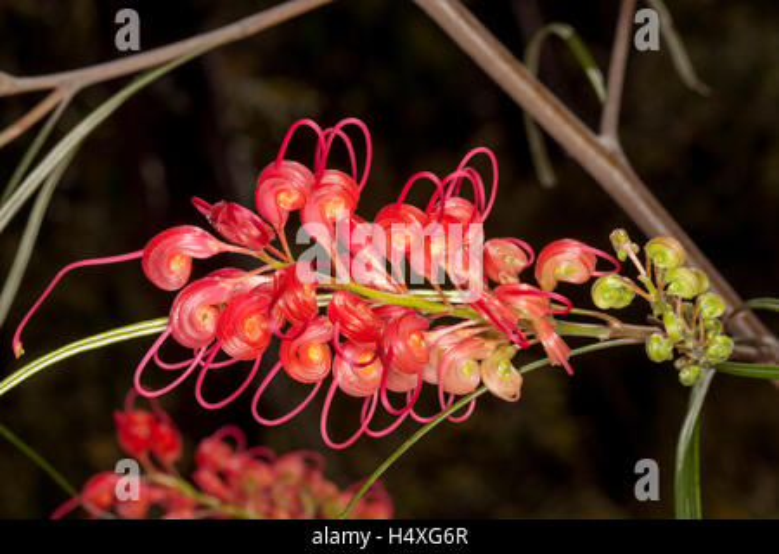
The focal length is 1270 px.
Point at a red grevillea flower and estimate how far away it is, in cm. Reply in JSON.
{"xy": [539, 317], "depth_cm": 14.8}
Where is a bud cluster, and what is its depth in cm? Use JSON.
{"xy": [670, 305], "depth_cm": 15.7}
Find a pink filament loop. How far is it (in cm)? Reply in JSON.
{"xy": [328, 409], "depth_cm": 18.8}
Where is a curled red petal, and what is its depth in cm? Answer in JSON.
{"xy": [177, 255], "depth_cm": 15.2}
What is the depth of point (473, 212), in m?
0.15
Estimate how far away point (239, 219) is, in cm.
14.7
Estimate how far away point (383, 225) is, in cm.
14.8
